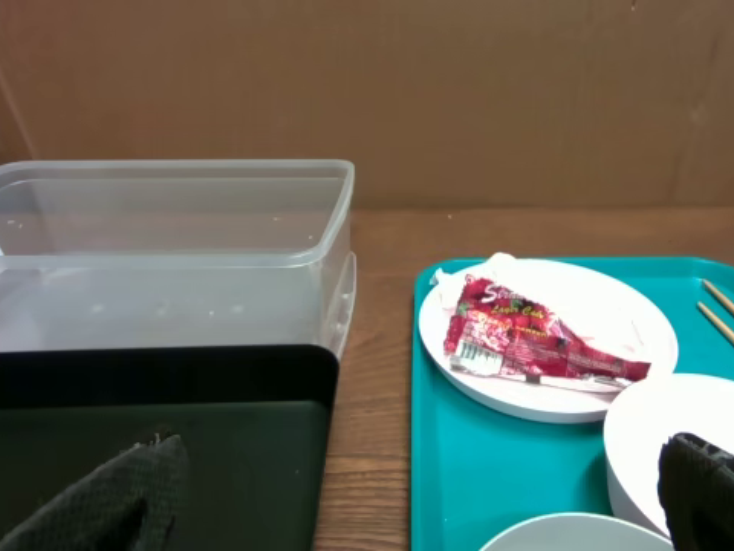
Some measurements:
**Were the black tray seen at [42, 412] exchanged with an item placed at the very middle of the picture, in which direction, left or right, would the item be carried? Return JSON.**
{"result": "left"}

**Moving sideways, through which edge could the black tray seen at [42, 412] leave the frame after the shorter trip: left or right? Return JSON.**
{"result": "left"}

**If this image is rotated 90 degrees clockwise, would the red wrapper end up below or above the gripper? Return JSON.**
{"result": "below"}

